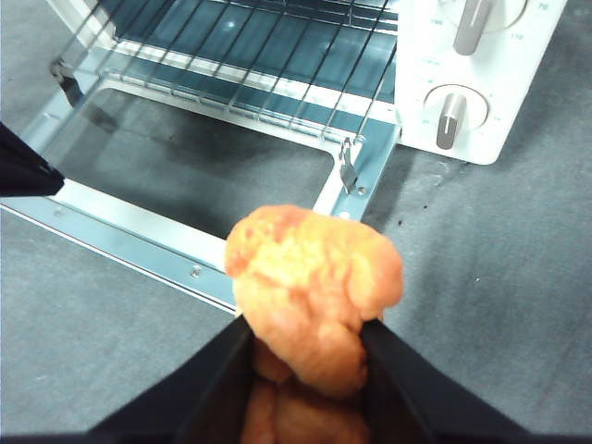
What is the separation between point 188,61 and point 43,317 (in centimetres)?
23.5

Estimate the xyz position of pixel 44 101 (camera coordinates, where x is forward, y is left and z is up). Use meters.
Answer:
(0.421, 0.260, 0.120)

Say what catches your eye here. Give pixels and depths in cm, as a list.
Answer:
- bread [314, 286]: 10.0 cm

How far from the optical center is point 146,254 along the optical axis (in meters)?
0.291

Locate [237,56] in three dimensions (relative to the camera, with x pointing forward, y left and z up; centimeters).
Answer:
(37.5, 5.9, 14.7)

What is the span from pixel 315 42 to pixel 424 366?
1.100 ft

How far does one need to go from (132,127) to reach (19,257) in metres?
0.146

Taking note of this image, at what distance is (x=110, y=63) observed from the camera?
0.395m

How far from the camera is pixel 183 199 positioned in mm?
345

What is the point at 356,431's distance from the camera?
0.321ft

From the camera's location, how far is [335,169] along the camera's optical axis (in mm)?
292

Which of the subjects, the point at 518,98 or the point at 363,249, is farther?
the point at 518,98

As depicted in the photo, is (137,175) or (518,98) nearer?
(518,98)

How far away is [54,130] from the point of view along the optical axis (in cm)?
36.6

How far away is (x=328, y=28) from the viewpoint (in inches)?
14.42

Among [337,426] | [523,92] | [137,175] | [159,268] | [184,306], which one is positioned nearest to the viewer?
[337,426]

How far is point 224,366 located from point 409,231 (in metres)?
0.236

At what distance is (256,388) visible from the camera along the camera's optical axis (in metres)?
0.107
